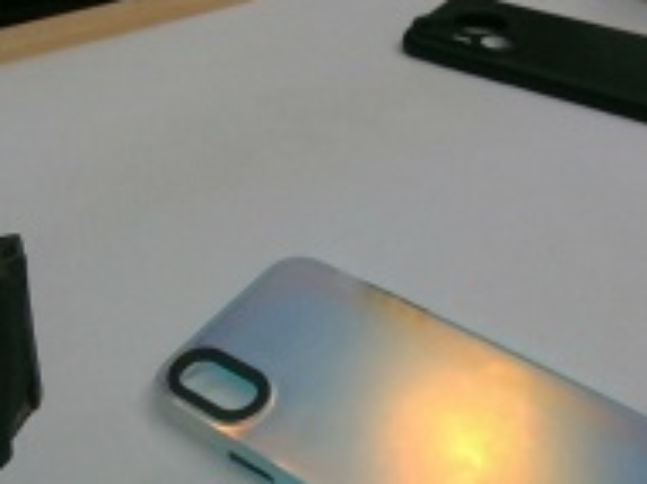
the black phone case at <574, 62> depth from viewpoint	36.4 centimeters
greater camera distance (the surface at <438, 123>, the iridescent phone case at <442, 465>)	the surface at <438, 123>
the surface at <574, 231>-the surface at <286, 323> closer to camera	the surface at <286, 323>
